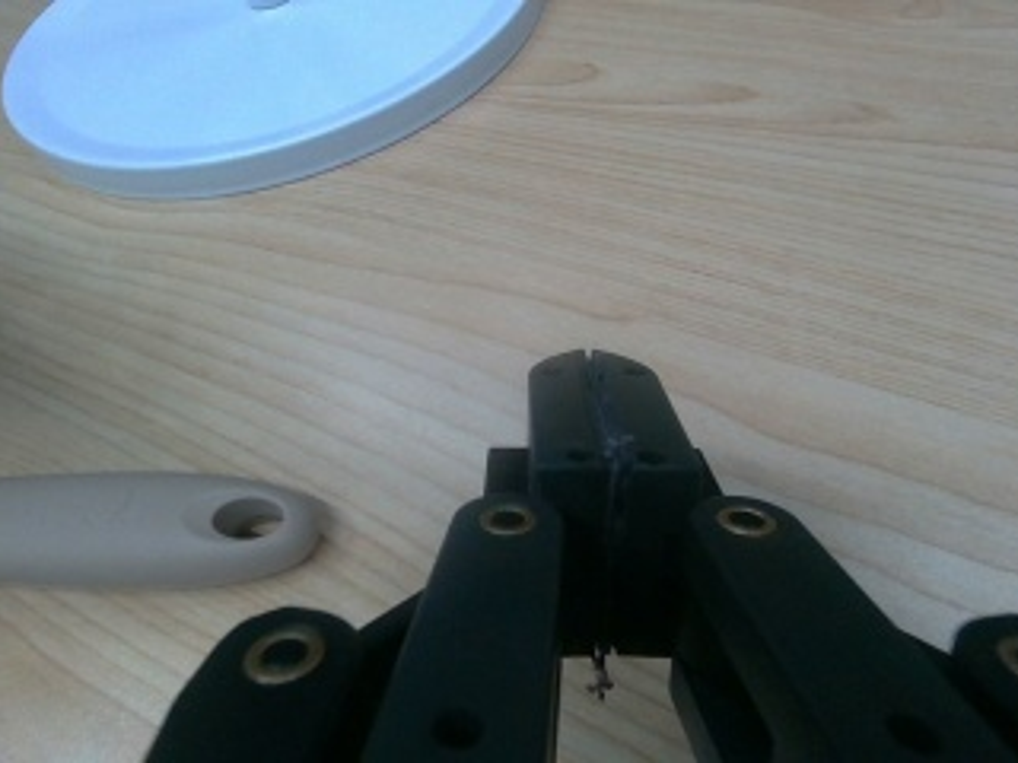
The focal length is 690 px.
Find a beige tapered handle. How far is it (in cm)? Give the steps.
Pixel: (160, 532)
Opposite edges: (81, 475), (81, 583)
Size in pixels = 583 - 475 = 108 px
Actual size ~ 2.1 cm
Distance from the camera = focal length * actual size / size in pixels = 690 * 2.1 / 108 = 13.4 cm
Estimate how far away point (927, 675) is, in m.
0.050
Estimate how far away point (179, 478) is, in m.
0.140
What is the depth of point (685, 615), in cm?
7.5
